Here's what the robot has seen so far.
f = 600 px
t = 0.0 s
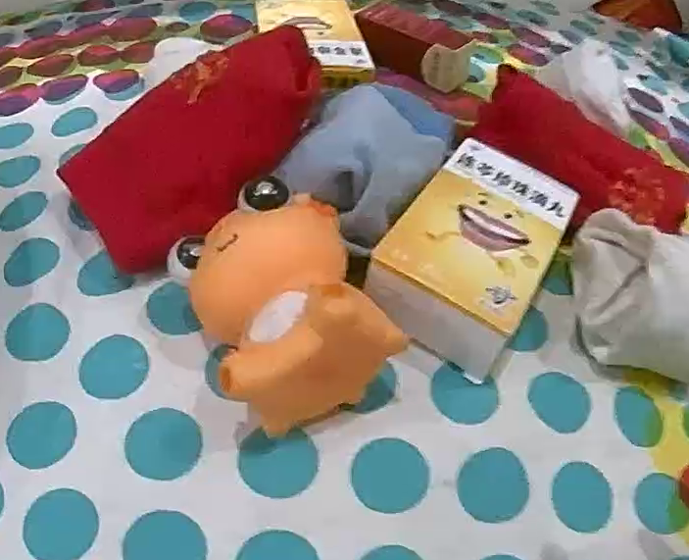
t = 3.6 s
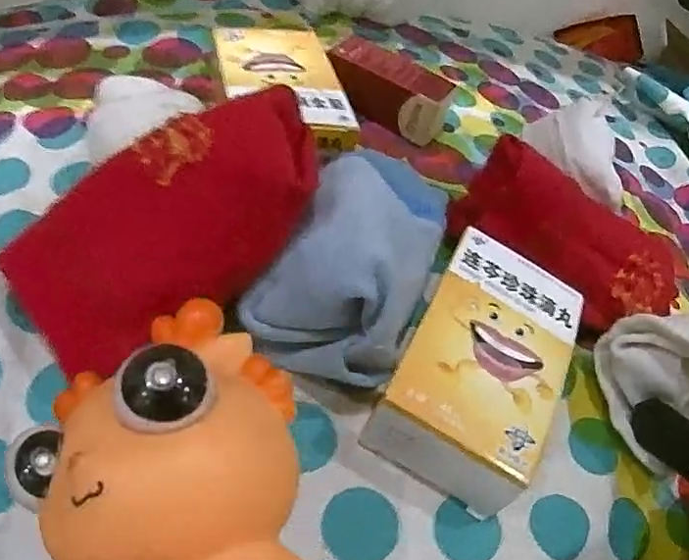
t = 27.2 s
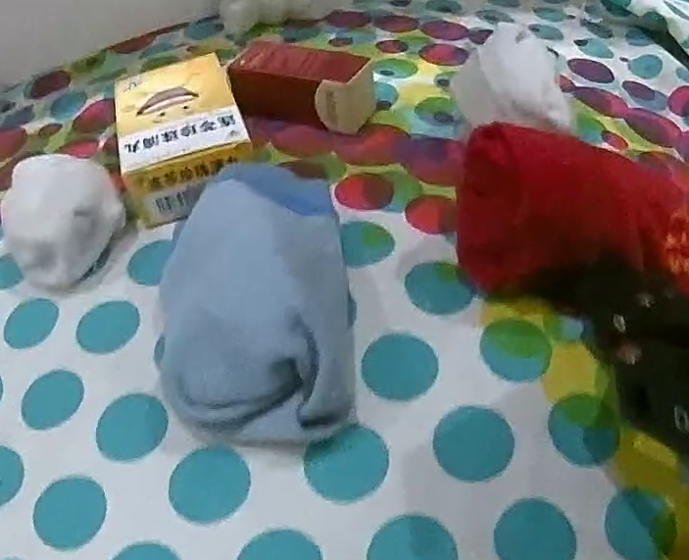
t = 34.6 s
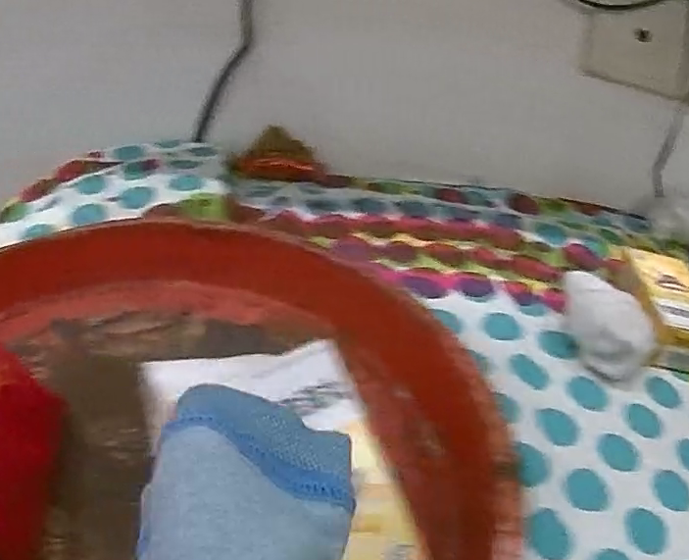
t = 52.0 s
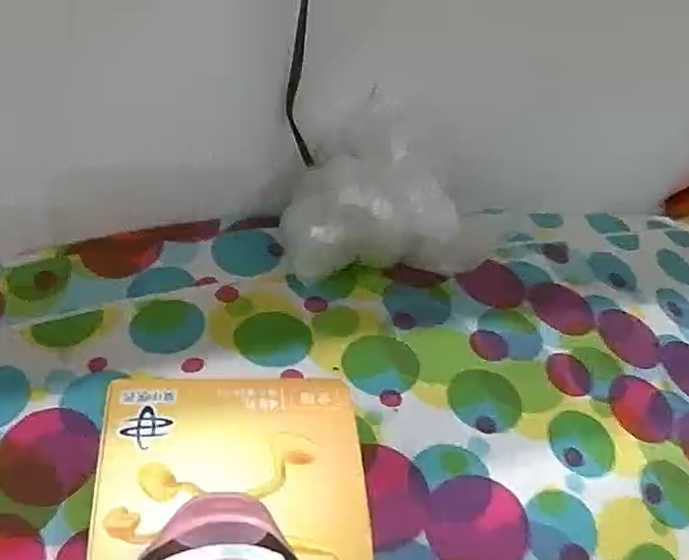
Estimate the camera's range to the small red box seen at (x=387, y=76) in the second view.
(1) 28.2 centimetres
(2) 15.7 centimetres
1

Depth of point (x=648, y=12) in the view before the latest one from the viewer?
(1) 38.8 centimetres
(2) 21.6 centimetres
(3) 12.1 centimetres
1

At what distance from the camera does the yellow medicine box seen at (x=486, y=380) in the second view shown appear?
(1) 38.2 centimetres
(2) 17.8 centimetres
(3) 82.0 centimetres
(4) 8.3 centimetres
2

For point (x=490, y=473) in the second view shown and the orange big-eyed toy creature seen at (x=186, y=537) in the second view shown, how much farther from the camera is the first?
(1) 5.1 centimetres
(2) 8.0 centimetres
2

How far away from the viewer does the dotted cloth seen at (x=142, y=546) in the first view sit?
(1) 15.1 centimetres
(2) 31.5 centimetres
1

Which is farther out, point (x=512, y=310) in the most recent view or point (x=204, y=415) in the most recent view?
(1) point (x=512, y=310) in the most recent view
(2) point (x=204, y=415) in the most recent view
1

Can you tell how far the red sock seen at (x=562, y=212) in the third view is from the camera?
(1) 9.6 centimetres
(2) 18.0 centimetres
2

